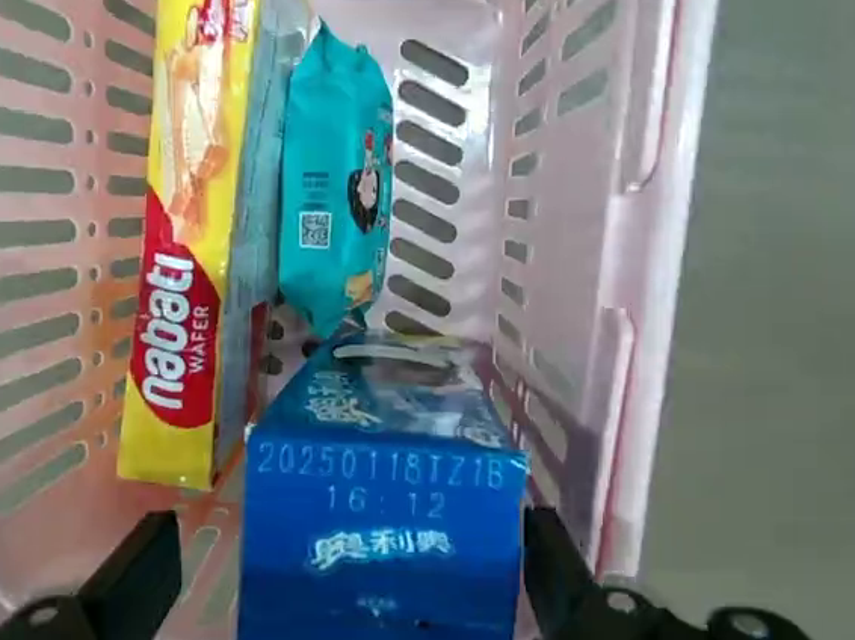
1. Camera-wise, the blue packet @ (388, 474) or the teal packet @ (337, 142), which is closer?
blue packet
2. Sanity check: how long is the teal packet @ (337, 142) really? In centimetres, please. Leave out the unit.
11.7
